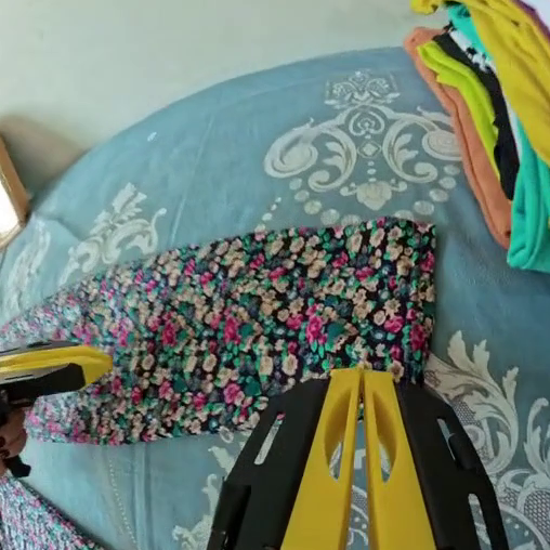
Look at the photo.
[request] Which is farther from the spot the photo was taken from, the spot at pixel (107, 364) or the spot at pixel (261, 337)?
[reply] The spot at pixel (107, 364).
[request] what is distance of the spot at pixel (429, 302) to the camera
Answer in inches.
[reply] 8.1 inches.
[request] Give me the direct distance from the spot at pixel (429, 302) to the spot at pixel (107, 364). Answer in inches.
[reply] 12.8 inches.
[request] Find the distance between the spot at pixel (222, 293) and the camera. Answer in inches.
[reply] 11.7 inches.
[request] hey which is further back, the spot at pixel (389, 184) or the spot at pixel (439, 236)
[reply] The spot at pixel (389, 184).
[request] Estimate how far from the lens the spot at pixel (400, 520) is. Answer in inches.
[reply] 1.9 inches.
